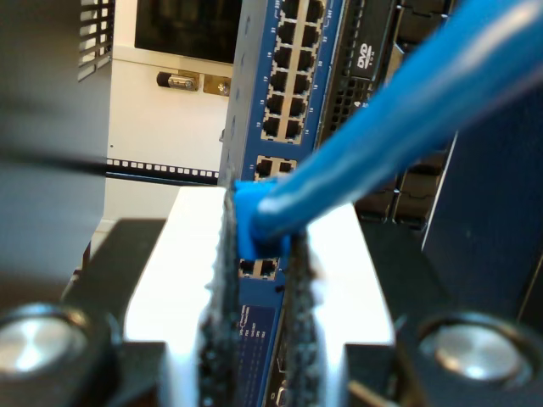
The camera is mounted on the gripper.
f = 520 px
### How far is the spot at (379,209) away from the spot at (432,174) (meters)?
0.045 m

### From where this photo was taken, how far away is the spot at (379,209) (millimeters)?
388 mm

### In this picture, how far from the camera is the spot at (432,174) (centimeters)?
38.0 cm

